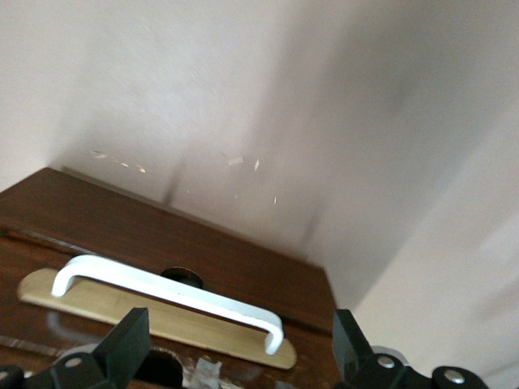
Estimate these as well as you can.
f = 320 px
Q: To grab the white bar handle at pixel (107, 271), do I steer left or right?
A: left
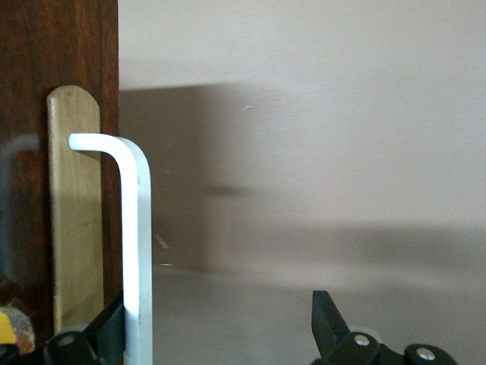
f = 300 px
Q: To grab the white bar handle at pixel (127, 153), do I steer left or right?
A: left
